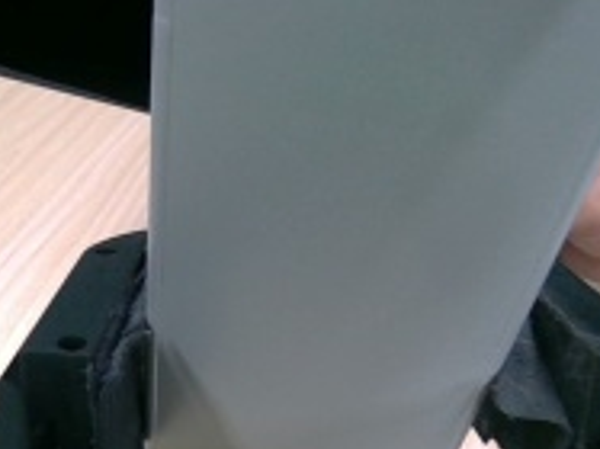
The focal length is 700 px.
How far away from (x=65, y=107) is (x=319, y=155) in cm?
51.0

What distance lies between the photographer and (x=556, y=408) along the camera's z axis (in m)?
0.083

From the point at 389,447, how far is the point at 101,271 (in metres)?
0.044

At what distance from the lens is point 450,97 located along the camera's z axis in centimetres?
6.5

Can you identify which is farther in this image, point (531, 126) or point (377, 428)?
point (377, 428)

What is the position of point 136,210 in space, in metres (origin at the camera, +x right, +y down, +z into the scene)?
(-0.108, -0.009, 0.451)

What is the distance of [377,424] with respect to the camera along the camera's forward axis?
0.284 feet

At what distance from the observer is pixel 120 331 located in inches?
3.23

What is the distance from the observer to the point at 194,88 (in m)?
0.065

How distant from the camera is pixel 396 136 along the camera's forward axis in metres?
0.067

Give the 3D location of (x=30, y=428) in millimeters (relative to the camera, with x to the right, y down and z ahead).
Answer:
(-29, 22, 73)

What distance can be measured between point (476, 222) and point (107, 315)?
1.68 inches

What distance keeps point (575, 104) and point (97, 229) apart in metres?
0.398

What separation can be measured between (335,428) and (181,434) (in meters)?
0.020

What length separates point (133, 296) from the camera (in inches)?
3.52

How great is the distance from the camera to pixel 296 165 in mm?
69

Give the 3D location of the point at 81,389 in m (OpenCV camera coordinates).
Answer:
(-0.023, 0.018, 0.073)

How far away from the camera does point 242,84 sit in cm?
6.5

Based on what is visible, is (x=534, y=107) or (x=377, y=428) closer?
(x=534, y=107)
